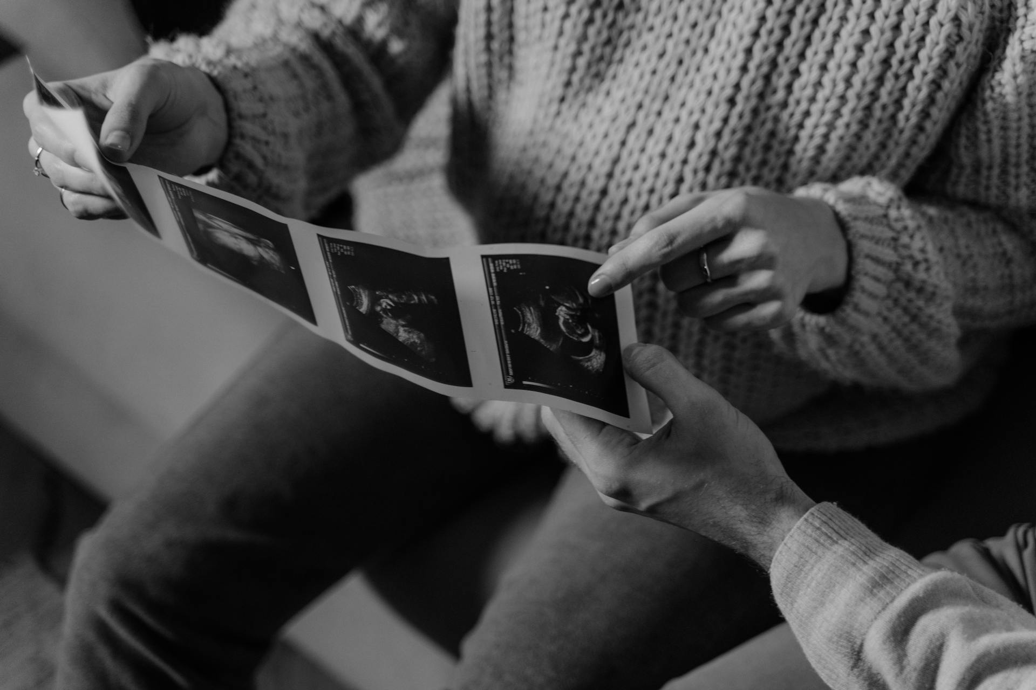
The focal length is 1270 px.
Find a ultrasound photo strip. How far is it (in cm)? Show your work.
Location: (420, 301)
Endpoints: (134, 185), (643, 392)
Apparent span = √((643 - 134)² + (392 - 185)²) = 549 px
Real span ≈ 31.0 cm
Depth = focal length · real span / apparent span = 1270 · 31.0 / 549 = 71.7 cm
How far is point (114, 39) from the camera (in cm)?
96.0
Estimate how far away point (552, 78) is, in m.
0.803
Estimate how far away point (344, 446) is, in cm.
89.2
